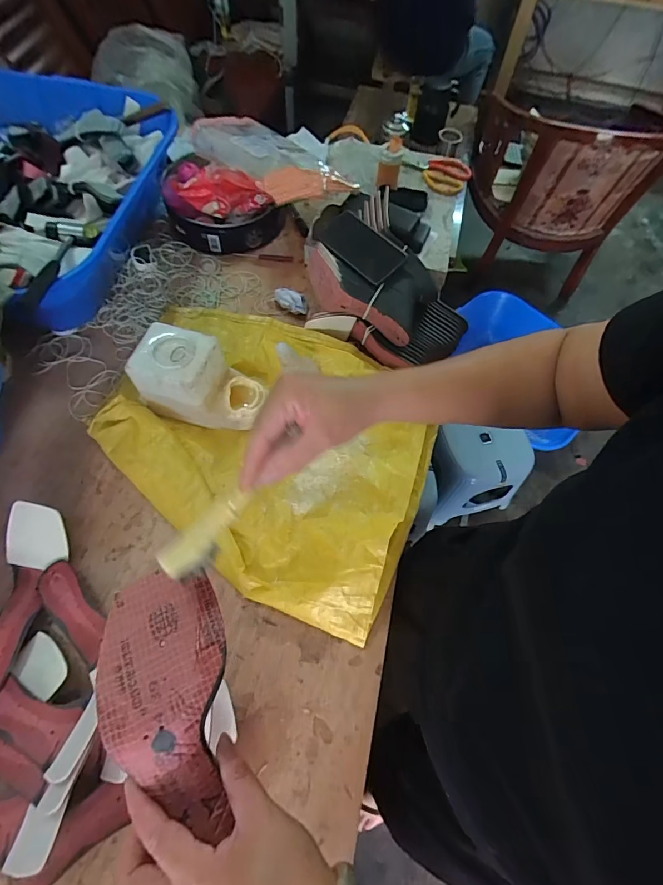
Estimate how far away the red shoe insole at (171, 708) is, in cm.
29.8
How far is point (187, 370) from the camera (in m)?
0.637
